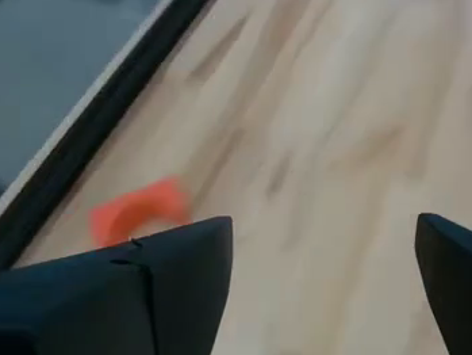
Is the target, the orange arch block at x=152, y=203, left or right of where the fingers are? Left.
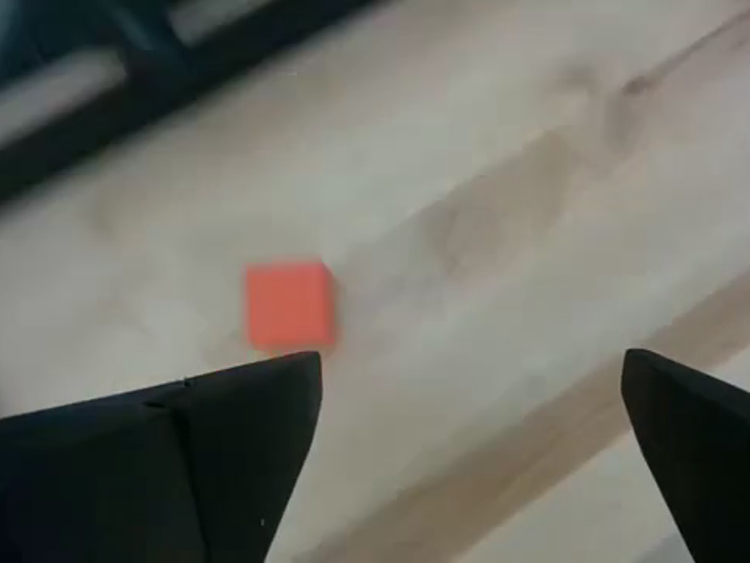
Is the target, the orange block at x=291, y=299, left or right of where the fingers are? Left.
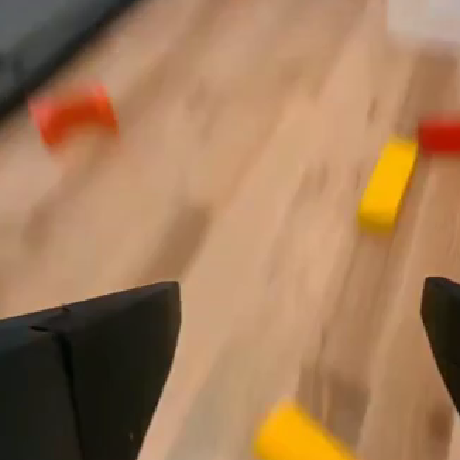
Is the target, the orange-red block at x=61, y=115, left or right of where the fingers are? Left.
